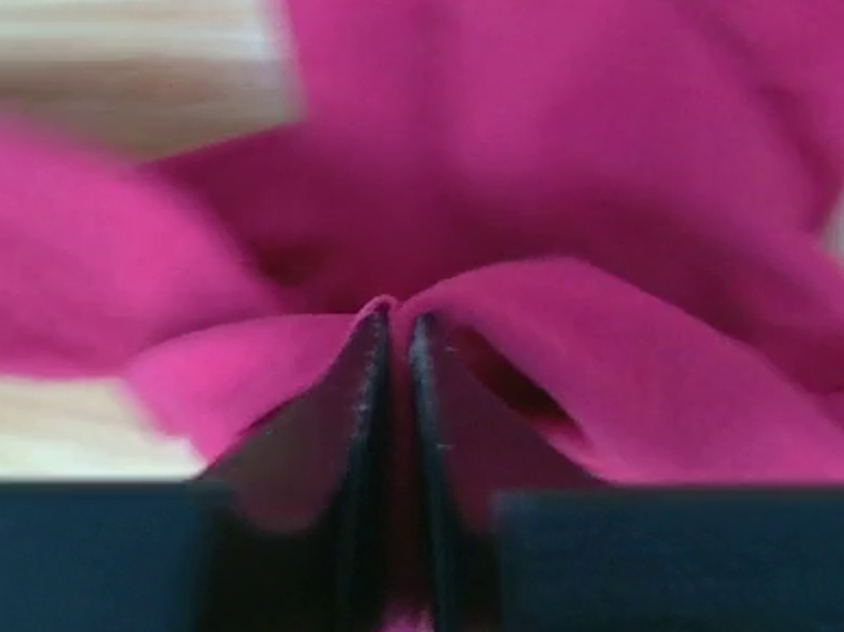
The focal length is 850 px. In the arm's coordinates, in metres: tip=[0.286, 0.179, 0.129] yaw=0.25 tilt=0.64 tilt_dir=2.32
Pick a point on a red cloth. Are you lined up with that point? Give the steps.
Red cloth: at (603, 9)
Going straight down, the gripper lands at: (520, 195)
Gap right in the image ≈ 0.019 m
Gap up in the image ≈ 0.051 m
Image right, in the arm's axes = (cos(yaw), sin(yaw)) = (cos(0.25), sin(0.25)) = (0.969, 0.247)
Image up, in the arm's axes = (-sin(yaw), cos(yaw)) = (-0.247, 0.969)
Move = gap right × image right + gap up × image up = 0.019 × (0.969, 0.247) + 0.051 × (-0.247, 0.969) = (0.006, 0.054) m
New position = tip + move = (0.286, 0.179) + (0.006, 0.054) = (0.292, 0.233) m
Distance to move = √(0.006² + 0.054²) = 0.054 m
Lined up (within 0.02 m)? 0.054 ≥ 0.02, so no
